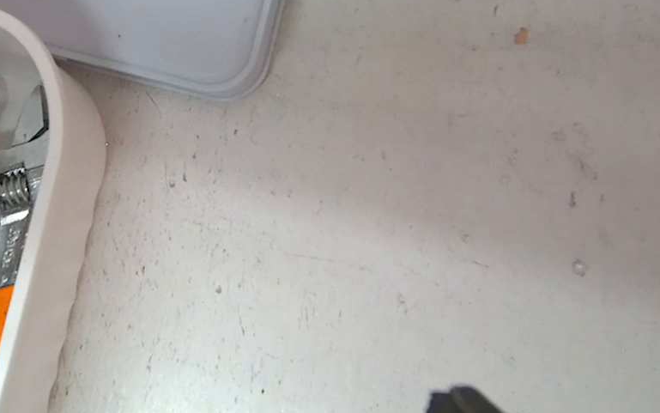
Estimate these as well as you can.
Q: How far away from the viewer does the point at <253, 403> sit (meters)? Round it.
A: That's 0.25 m.
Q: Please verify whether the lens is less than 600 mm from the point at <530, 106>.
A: Yes.
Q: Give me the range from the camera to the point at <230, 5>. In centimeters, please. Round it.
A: That's 22 cm.
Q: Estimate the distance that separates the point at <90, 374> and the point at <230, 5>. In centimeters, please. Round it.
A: It's about 16 cm.
